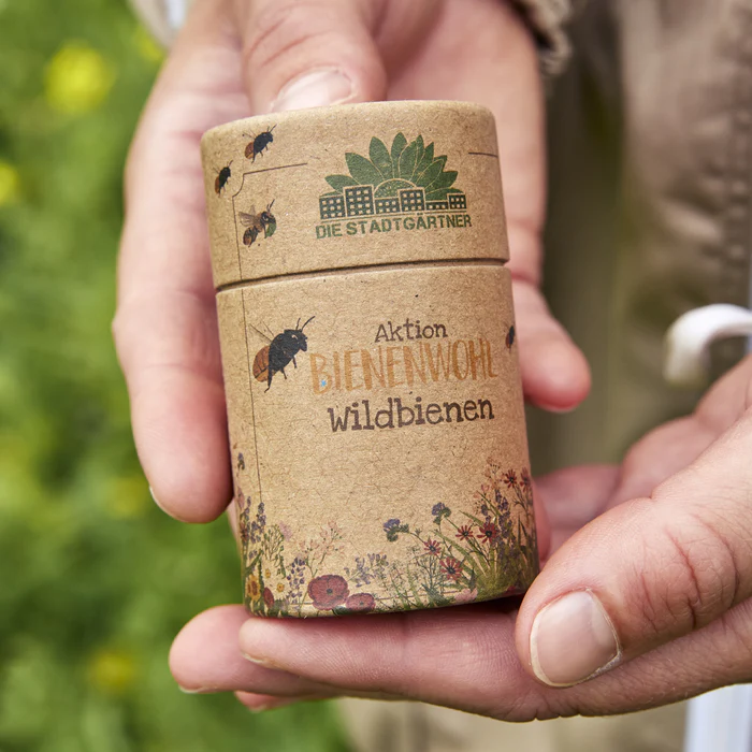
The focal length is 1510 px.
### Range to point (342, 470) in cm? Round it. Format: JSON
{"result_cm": 27}

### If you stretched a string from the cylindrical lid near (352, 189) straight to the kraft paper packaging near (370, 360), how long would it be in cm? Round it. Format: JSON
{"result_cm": 3}

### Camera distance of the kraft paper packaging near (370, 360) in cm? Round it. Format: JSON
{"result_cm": 27}

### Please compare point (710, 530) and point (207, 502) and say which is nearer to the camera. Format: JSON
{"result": "point (710, 530)"}

